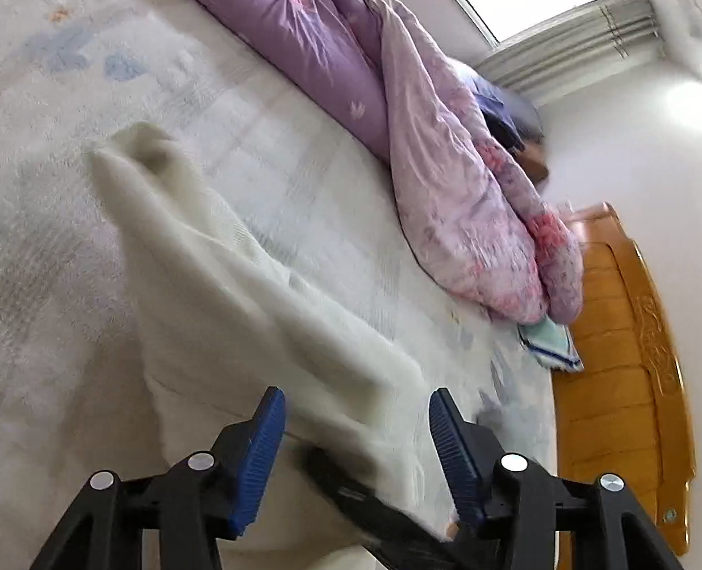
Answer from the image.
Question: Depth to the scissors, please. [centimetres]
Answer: I can't spot any scissors.

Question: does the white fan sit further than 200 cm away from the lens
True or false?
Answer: This photo doesn't show any white fan.

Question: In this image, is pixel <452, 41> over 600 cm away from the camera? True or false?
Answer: false

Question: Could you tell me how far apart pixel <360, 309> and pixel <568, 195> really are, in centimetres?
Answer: The vector from pixel <360, 309> to pixel <568, 195> has a length of 222.6 cm.

